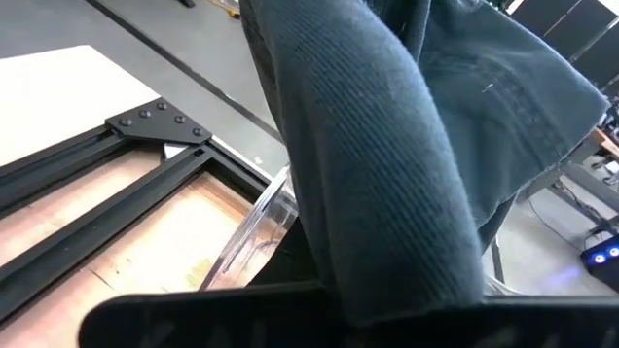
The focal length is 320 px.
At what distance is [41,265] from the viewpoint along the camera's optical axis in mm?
175

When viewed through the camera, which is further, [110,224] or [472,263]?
[110,224]

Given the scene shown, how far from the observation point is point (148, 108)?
275 millimetres

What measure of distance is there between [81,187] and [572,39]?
266.4cm

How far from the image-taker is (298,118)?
0.077 m

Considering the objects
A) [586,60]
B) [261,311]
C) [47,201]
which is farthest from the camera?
[586,60]

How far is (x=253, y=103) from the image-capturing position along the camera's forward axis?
169.9 cm

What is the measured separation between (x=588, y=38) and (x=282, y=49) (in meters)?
2.662

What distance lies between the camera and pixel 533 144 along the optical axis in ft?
0.457

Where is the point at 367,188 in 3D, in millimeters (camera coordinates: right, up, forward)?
(12, -3, 66)

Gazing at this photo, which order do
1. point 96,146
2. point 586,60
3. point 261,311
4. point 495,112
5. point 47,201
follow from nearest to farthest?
point 261,311
point 495,112
point 47,201
point 96,146
point 586,60

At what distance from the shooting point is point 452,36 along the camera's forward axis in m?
0.149

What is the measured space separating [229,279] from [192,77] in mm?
1548

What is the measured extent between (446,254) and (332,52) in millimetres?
49

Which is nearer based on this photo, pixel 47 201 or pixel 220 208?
pixel 47 201

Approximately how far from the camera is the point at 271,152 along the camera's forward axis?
1.487m

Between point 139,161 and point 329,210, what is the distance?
228 mm

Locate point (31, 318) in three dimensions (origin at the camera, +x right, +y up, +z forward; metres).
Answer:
(-0.147, -0.077, 0.166)

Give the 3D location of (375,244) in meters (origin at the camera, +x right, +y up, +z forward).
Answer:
(0.013, -0.014, 0.063)

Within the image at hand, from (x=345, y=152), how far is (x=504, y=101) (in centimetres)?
10.6

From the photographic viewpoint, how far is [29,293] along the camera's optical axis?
166 mm

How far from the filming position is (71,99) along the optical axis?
26.2cm

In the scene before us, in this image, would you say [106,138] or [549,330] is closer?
[549,330]
